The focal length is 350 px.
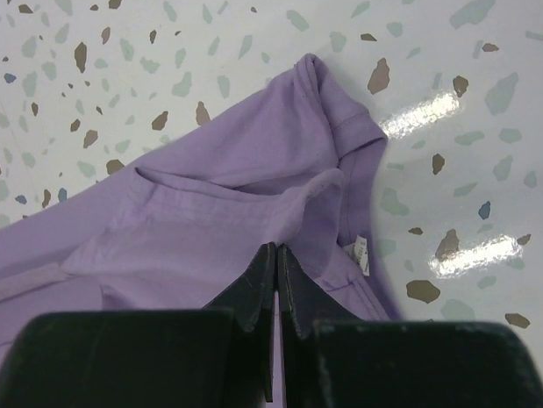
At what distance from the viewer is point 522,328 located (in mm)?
209

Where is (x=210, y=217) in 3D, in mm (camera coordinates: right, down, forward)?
(-46, 10, 262)

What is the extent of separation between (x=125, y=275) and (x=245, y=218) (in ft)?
0.394

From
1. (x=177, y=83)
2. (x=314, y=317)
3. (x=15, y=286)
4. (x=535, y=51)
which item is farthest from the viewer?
(x=15, y=286)

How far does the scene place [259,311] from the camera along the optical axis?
0.078 metres

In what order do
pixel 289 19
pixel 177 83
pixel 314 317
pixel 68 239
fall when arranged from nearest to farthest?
pixel 314 317 < pixel 289 19 < pixel 177 83 < pixel 68 239

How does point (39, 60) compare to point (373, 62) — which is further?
point (39, 60)

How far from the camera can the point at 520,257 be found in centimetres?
20.6

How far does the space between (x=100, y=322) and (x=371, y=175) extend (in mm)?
215

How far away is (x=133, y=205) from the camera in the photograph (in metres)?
0.288

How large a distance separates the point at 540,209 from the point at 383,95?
118 millimetres

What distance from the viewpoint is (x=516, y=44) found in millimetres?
198

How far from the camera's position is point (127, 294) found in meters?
0.295

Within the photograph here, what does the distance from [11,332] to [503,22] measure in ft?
1.612

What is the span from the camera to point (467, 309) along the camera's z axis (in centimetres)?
21.9

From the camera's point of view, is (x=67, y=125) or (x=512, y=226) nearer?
(x=512, y=226)

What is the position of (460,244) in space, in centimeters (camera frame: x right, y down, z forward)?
(12.1, 2.6, 21.7)

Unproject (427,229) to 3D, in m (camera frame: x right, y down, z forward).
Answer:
(0.103, 0.017, 0.223)

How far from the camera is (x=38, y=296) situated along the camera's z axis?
13.32 inches

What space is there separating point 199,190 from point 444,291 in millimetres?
186

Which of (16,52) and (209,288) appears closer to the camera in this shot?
(209,288)

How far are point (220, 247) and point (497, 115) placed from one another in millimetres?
200

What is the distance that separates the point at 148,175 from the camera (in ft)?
0.920
